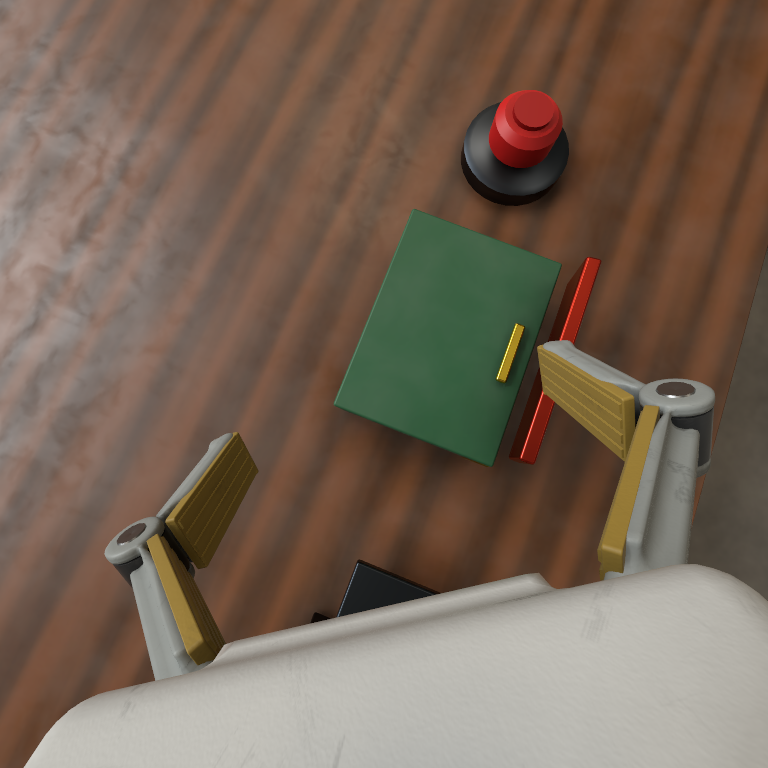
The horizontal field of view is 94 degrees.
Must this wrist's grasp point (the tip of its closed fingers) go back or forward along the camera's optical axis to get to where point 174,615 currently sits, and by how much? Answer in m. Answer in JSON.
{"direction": "back", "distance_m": 0.089}

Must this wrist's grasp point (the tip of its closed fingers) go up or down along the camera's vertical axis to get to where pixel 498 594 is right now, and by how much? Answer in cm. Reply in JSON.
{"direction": "down", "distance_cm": 1.8}

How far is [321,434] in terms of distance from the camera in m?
0.31

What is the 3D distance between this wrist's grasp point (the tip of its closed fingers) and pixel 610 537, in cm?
11.2

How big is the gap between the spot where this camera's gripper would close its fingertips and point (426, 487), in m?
0.16

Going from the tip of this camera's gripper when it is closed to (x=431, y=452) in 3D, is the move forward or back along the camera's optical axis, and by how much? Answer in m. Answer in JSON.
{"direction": "forward", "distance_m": 0.136}

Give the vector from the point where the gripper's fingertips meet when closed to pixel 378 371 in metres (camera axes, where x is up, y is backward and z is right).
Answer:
(0.022, -0.082, -0.006)

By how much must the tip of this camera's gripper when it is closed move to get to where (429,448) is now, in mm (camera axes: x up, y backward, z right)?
(-42, -137, 37)

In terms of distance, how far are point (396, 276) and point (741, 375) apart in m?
1.51

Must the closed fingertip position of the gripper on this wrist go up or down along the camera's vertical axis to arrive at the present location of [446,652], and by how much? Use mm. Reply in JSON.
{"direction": "down", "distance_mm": 19}

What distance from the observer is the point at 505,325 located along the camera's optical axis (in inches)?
10.23

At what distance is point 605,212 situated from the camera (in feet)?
1.10

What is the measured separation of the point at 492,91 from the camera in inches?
13.86

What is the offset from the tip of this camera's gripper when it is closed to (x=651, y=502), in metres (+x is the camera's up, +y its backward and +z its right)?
(-0.011, 0.098, 0.053)

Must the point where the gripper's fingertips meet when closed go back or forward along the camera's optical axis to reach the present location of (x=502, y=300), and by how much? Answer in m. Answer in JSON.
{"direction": "forward", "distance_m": 0.090}

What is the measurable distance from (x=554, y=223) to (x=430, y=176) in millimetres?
124

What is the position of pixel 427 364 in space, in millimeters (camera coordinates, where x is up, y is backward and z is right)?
(14, -255, 31)

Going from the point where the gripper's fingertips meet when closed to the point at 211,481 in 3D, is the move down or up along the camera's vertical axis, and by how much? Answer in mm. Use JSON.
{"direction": "down", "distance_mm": 26}

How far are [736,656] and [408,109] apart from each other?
432mm

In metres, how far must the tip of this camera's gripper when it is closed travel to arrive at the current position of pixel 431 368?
0.09
